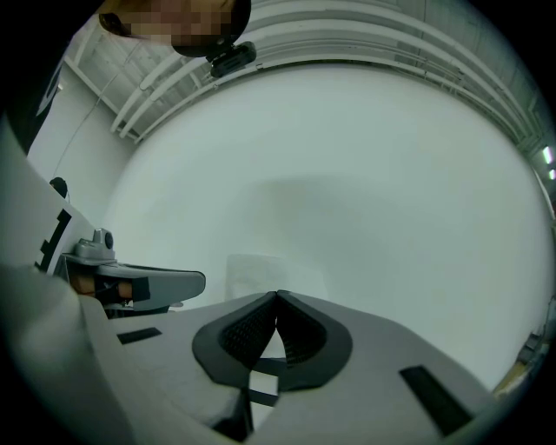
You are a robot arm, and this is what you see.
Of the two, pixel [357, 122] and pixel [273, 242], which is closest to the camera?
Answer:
pixel [273, 242]
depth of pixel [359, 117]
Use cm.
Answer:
30.2 centimetres
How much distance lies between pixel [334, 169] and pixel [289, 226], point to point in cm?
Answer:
15.4 centimetres
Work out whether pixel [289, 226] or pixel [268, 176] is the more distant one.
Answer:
pixel [268, 176]
